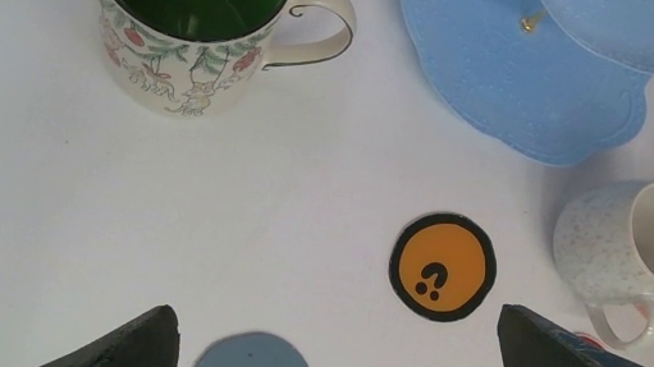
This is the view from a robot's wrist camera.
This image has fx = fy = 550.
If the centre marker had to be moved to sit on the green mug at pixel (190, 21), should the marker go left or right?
left
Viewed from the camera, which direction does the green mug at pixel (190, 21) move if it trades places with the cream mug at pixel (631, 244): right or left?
right
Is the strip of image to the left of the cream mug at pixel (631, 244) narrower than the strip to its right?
no
